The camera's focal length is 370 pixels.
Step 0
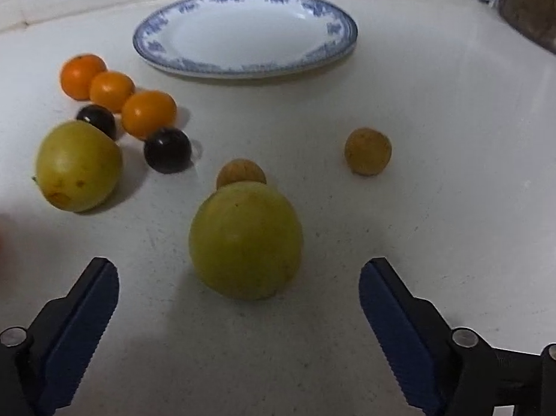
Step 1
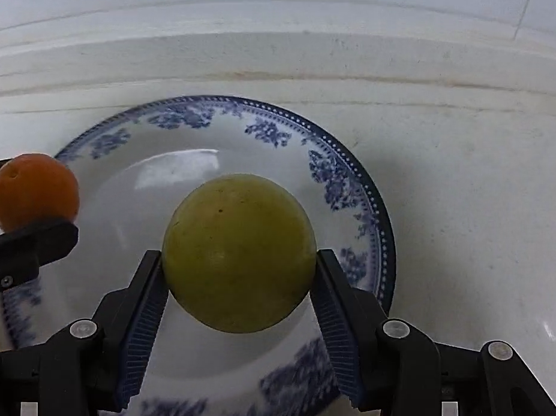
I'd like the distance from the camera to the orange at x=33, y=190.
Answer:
5.0 inches
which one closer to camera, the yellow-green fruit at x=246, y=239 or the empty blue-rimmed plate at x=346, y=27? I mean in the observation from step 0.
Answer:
the yellow-green fruit
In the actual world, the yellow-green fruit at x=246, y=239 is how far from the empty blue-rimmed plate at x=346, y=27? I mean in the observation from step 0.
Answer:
10.8 inches
